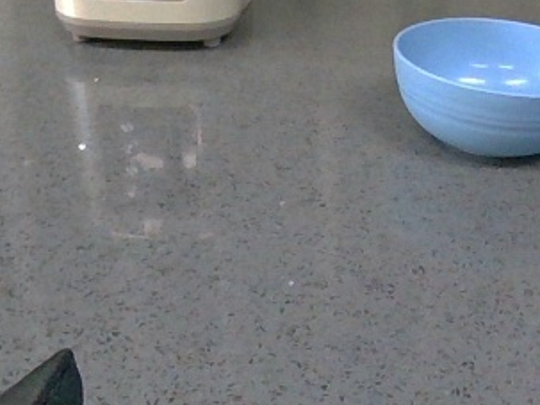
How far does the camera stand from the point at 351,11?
709 millimetres

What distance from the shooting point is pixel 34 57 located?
0.57 metres

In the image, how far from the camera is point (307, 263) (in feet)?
1.10

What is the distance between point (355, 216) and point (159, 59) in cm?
26.8

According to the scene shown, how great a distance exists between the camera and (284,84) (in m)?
0.53

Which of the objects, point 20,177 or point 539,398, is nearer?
point 539,398

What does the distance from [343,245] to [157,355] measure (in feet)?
0.37

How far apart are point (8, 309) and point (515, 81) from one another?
13.88 inches

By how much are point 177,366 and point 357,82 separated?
320mm

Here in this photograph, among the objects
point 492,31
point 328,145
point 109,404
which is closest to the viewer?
point 109,404

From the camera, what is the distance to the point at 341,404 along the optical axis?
0.26 metres

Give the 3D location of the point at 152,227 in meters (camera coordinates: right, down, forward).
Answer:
(-0.059, 0.013, 0.362)

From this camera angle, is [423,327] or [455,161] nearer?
[423,327]

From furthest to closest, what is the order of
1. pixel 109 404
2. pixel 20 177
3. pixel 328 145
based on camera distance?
1. pixel 328 145
2. pixel 20 177
3. pixel 109 404

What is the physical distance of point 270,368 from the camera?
0.897ft

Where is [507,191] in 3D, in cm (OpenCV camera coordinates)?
(13.4, -0.6, 39.6)

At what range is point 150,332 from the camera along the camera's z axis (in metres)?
0.29

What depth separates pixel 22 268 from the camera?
33.1 cm

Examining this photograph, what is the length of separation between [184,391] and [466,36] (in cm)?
32.8

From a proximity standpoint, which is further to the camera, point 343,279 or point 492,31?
point 492,31

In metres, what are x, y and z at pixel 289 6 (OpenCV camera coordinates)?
(0.020, -0.196, 0.718)

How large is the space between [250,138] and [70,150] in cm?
10.9

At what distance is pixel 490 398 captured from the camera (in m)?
0.26
